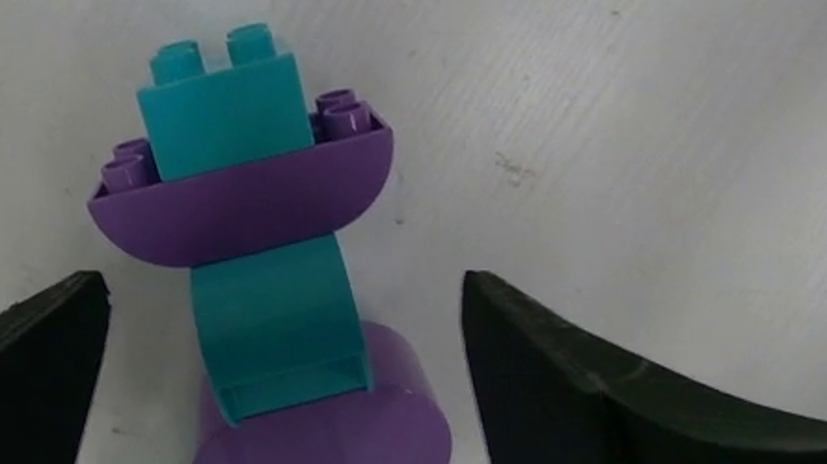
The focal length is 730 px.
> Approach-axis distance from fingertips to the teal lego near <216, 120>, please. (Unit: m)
0.020 metres
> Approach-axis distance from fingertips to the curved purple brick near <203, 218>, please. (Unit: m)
0.009 metres
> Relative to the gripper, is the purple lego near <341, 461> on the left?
no
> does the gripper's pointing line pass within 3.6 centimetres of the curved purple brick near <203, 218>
yes
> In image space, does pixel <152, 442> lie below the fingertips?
yes
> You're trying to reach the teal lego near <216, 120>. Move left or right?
left
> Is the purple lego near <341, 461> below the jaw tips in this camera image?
yes
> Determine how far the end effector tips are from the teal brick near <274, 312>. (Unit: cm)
0.6 centimetres
